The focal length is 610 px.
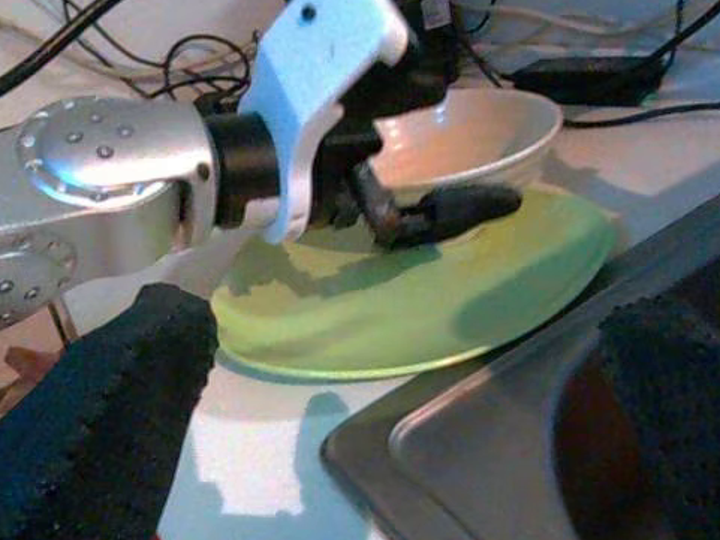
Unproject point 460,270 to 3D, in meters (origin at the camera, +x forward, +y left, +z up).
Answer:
(0.342, -0.056, 0.000)

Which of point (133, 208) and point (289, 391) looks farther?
point (289, 391)

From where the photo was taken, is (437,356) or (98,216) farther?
(437,356)

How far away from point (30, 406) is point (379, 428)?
198mm

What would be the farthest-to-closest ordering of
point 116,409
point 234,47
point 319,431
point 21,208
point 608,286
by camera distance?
1. point 234,47
2. point 608,286
3. point 319,431
4. point 21,208
5. point 116,409

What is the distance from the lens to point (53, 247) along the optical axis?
0.199 metres

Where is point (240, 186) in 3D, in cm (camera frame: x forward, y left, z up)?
(23.4, 4.7, 3.3)

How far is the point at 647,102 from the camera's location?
52.5 cm

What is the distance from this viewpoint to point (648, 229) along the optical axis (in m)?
0.348

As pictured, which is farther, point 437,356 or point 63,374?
point 437,356

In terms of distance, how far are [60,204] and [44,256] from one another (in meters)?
0.018

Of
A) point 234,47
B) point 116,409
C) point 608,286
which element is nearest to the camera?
point 116,409

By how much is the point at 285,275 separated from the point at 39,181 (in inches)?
7.44

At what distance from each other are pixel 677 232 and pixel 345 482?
0.237 meters

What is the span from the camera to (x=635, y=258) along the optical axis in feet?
1.063

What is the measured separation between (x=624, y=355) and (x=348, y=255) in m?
0.290

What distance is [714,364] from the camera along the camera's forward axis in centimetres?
7.7

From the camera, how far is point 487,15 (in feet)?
2.256

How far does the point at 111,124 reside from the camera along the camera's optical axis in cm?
21.2

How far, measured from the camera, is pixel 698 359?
0.080m

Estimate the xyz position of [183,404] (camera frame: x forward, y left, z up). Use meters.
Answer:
(0.092, 0.027, -0.020)

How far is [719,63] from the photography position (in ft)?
1.614

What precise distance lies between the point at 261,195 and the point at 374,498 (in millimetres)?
125
